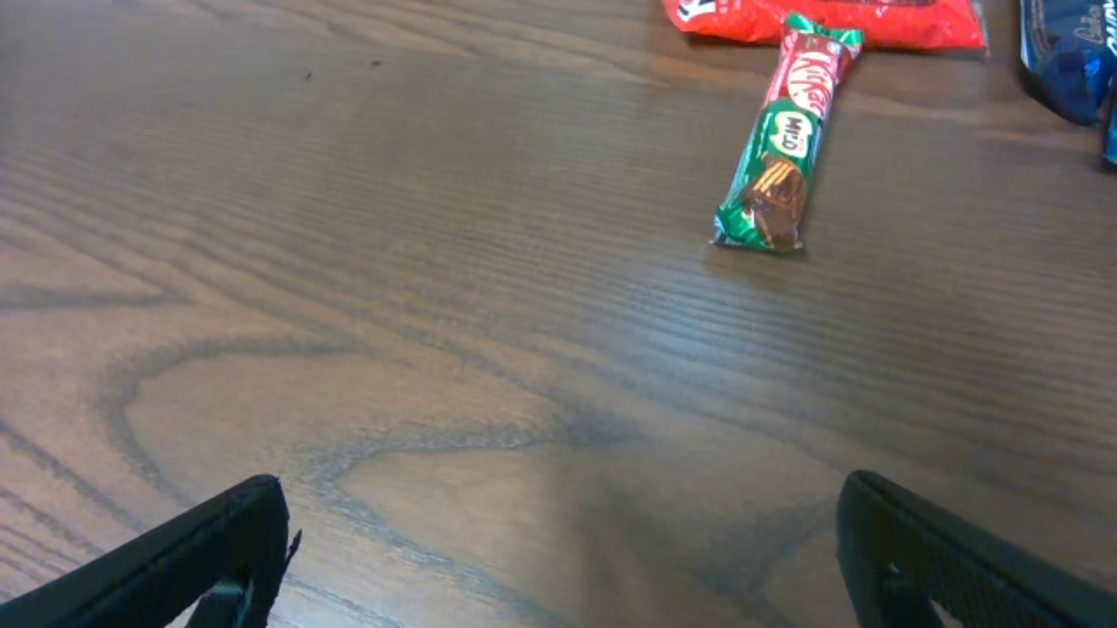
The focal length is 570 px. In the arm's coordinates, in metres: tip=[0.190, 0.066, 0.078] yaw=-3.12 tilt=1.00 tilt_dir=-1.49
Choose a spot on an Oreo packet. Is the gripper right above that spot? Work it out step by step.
Oreo packet: at (1049, 49)
Spot straight below the gripper: (579, 587)
Error right in the image ~ 0.211 m
Error up in the image ~ 0.210 m
Image right, in the arm's axes = (cos(yaw), sin(yaw)) = (cos(-3.12), sin(-3.12)) = (-1.000, -0.022)
Image up, in the arm's axes = (-sin(yaw), cos(yaw)) = (0.022, -1.000)
Move = error right * image right + error up * image up = 0.211 * (-1.000, -0.022) + 0.210 * (0.022, -1.000) = (-0.206, -0.215) m
Goal = tip + move = (0.190, 0.066) + (-0.206, -0.215) = (-0.016, -0.149) m
Length of the move = sqrt((-0.206)**2 + (-0.215)**2) = 0.298 m
Lined up (within 0.02 m)? 0.298 >= 0.02, so no
